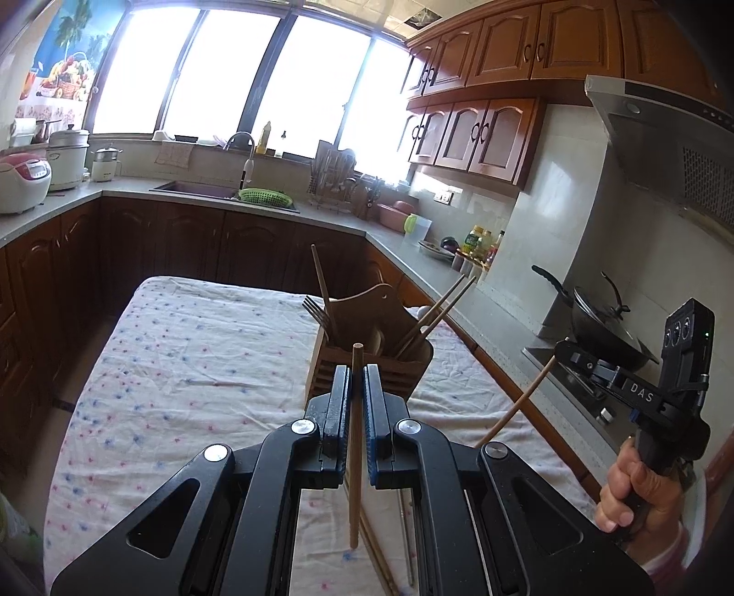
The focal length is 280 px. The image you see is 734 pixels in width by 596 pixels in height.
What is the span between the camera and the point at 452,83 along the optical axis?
1070 mm

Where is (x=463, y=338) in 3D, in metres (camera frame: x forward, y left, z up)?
(0.761, -0.313, -0.106)

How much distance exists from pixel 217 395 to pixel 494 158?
1264 millimetres

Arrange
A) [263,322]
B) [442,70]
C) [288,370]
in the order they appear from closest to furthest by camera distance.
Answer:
[288,370]
[263,322]
[442,70]

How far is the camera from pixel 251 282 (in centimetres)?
138.1

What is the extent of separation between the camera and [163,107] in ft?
4.223

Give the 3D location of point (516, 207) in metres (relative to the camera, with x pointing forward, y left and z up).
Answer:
(0.939, -0.644, 0.367)

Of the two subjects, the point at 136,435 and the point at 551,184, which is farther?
the point at 551,184

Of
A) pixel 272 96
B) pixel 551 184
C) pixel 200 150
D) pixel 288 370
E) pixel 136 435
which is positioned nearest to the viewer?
pixel 136 435

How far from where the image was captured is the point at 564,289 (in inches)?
27.75

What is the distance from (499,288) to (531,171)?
19.43 inches

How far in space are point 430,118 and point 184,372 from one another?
5.858 ft

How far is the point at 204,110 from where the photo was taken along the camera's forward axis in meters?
1.431

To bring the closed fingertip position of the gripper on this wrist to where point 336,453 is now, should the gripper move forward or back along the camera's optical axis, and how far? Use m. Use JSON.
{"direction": "back", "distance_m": 0.063}

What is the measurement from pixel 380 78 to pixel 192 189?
5.130 feet

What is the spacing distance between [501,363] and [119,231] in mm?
1644

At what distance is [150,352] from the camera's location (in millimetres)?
351

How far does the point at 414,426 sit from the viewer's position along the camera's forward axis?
7.4 centimetres

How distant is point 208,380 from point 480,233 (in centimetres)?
138.5

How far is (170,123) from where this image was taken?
1382mm

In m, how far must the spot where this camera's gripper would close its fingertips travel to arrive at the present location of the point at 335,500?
0.229

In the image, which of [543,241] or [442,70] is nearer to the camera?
[543,241]

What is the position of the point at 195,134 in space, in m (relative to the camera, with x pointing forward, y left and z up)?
(1.490, 1.096, 1.159)

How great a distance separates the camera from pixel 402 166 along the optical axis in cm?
202.4

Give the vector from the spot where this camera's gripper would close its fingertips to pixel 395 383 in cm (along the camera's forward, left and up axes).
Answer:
(23.6, -5.7, -7.5)

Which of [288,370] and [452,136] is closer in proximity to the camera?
[288,370]

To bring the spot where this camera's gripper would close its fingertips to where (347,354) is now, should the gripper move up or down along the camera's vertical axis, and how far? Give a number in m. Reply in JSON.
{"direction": "down", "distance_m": 0.030}
